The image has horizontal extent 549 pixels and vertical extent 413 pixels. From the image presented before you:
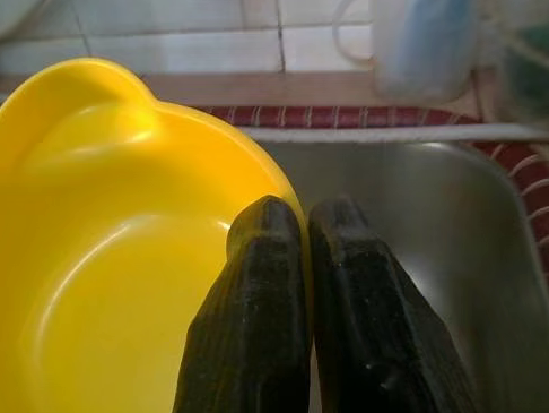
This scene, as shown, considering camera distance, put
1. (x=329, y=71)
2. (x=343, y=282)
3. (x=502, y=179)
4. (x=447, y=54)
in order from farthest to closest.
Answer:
(x=329, y=71) → (x=447, y=54) → (x=502, y=179) → (x=343, y=282)

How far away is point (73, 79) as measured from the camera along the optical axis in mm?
135

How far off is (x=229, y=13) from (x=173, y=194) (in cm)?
26.2

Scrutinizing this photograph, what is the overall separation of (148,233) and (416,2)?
21.2 cm

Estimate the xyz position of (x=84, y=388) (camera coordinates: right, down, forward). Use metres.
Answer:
(-0.058, 0.055, 0.137)

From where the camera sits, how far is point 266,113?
1.073 feet

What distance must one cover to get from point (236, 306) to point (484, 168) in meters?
0.237

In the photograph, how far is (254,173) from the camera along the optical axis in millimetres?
114

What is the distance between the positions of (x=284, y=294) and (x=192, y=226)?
0.293 feet

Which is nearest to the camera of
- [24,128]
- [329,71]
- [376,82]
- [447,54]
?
[24,128]

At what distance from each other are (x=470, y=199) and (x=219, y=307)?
0.794 feet

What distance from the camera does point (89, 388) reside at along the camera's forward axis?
0.137 m

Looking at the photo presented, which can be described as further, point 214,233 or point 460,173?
point 460,173

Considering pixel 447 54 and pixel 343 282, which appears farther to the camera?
pixel 447 54

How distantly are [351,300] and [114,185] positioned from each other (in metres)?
0.109

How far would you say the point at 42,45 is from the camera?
0.421 m

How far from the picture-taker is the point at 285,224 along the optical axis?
83 millimetres

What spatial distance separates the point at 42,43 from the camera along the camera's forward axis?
420 mm

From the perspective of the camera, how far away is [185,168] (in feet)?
0.466

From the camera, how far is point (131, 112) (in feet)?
0.464

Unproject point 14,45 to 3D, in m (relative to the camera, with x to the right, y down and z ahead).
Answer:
(-0.254, -0.157, 0.428)

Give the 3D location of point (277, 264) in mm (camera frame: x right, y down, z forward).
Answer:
(0, 9, 70)

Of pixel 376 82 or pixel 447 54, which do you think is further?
pixel 376 82
